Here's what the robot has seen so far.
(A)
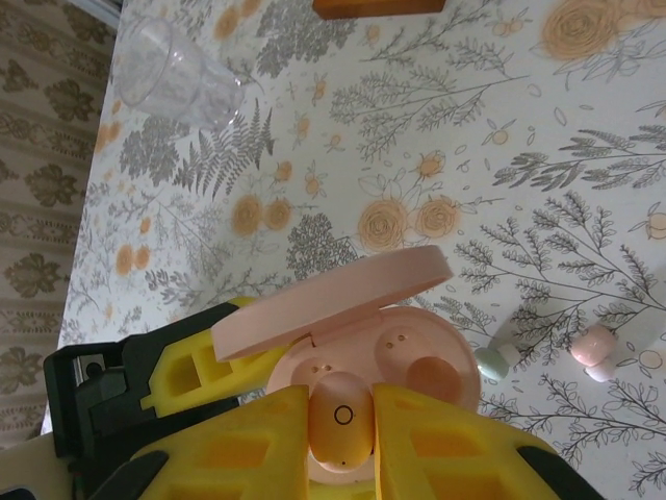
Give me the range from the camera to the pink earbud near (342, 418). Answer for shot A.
8.5 cm

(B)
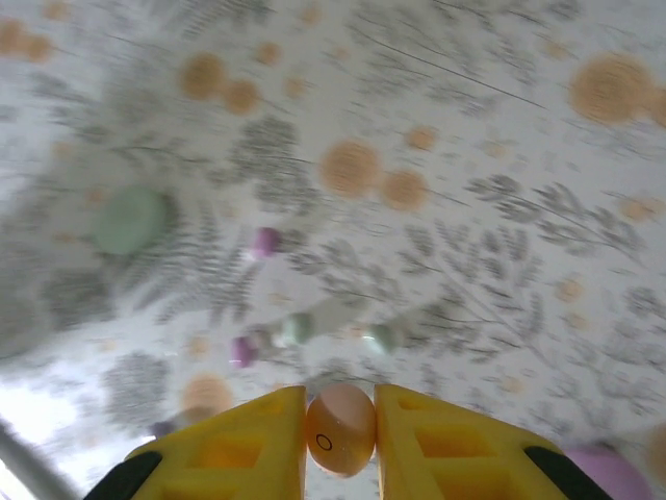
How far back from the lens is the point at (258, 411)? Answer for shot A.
7.6 cm

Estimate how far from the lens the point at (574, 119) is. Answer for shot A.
23.6 cm

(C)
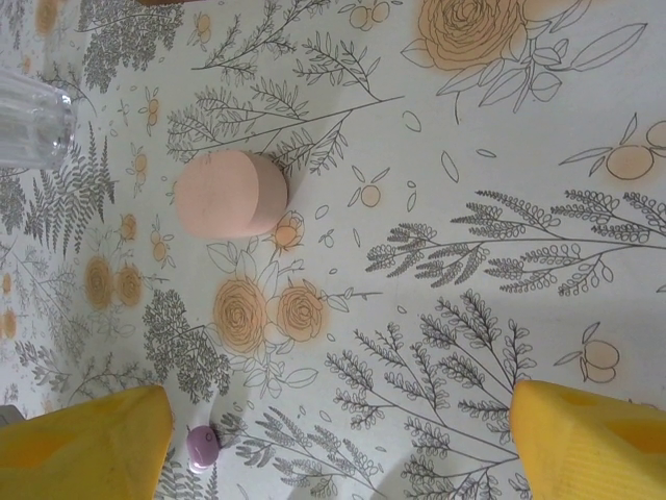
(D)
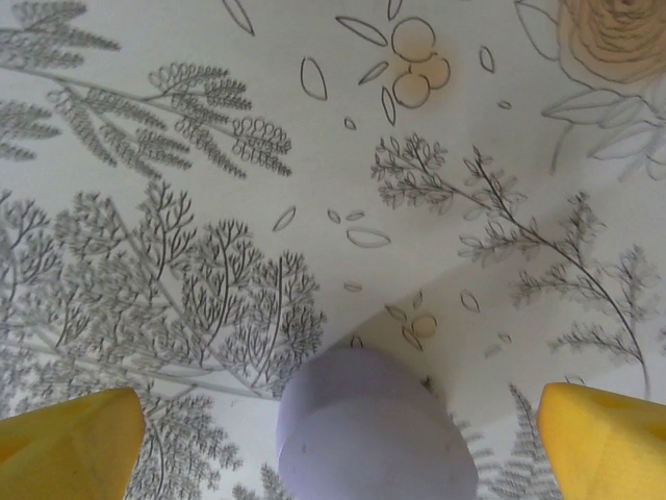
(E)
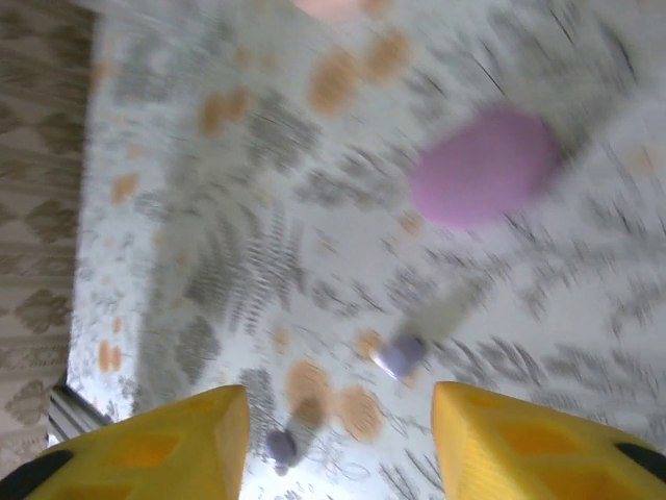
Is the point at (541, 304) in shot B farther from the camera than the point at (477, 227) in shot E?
yes

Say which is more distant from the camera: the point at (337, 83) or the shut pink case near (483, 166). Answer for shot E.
the point at (337, 83)

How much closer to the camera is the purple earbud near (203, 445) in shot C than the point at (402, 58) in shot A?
9.5 cm

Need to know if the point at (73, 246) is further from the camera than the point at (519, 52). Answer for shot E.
yes

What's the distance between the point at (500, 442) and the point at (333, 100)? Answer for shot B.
27.2 cm

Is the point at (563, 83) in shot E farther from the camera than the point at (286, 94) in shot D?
yes

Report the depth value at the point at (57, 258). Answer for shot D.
9.4 cm

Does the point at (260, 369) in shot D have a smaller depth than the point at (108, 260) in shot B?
yes

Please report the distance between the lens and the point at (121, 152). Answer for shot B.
33.3 cm

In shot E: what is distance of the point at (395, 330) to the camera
21.1 cm

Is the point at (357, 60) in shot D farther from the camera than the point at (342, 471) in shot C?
no

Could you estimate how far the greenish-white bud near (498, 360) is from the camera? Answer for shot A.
22.8 cm

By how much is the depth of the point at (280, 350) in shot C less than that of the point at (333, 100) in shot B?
9.6 cm

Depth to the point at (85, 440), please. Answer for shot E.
6.7 cm

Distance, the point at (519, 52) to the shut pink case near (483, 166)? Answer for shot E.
6.3 cm

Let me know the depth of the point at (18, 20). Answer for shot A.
59.5 cm

